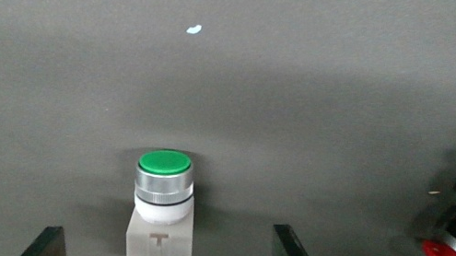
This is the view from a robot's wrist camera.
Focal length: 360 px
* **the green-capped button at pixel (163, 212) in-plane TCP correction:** left: 3 mm, up: 18 mm
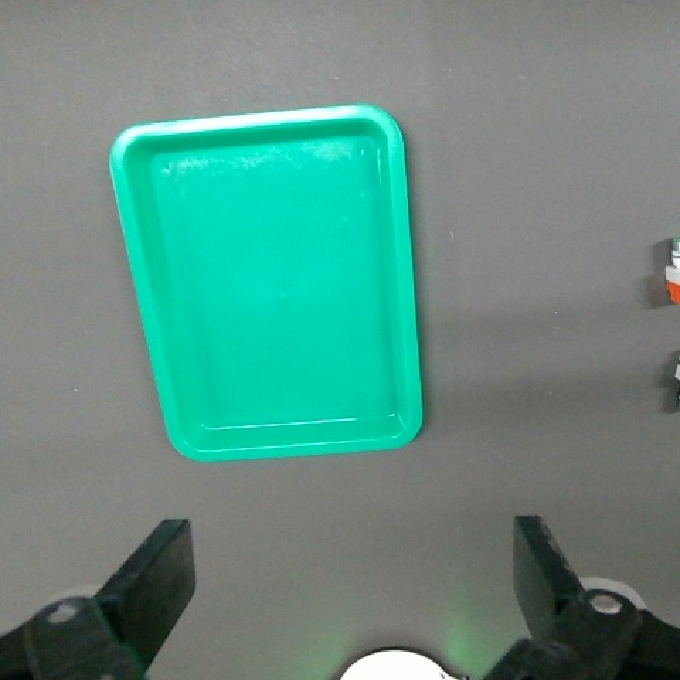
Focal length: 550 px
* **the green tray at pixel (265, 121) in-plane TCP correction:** left: 100 mm, up: 232 mm
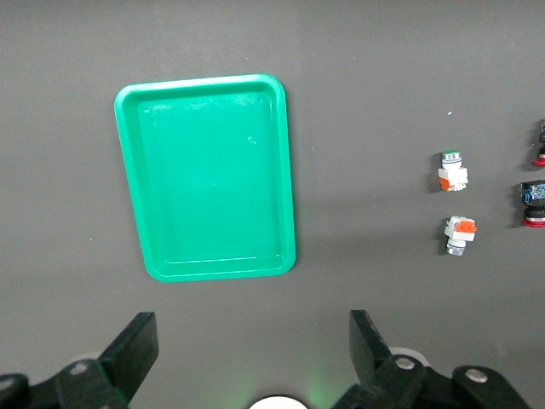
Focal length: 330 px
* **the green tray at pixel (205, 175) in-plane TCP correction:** left: 108 mm, up: 82 mm
